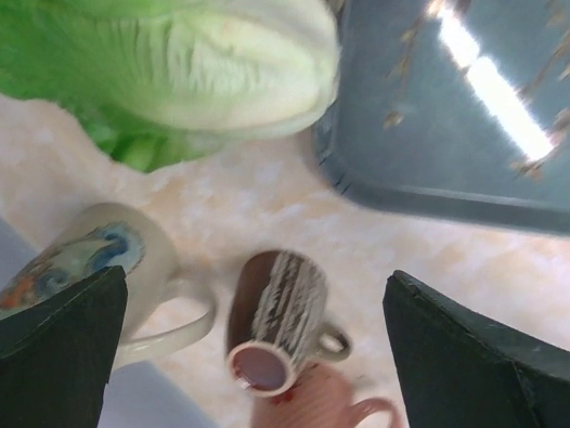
(1) How much do the fingers need to go left or right to get in line with the pale green cabbage at [180, 51]? (in centimeters)
Solution: 3.1 centimeters left.
(2) The white seahorse-printed mug at [113, 237] sideways from the fingers: how far? (in centimeters)
Solution: 9.3 centimeters left.
(3) How far does the glossy pink mug at [308, 419] sit to either side of the jaws? (in centimeters)
Solution: 4.1 centimeters right.
(4) For the brown mug at [282, 333], what's the left/right correction for the gripper? (in centimeters)
Solution: 1.9 centimeters right.
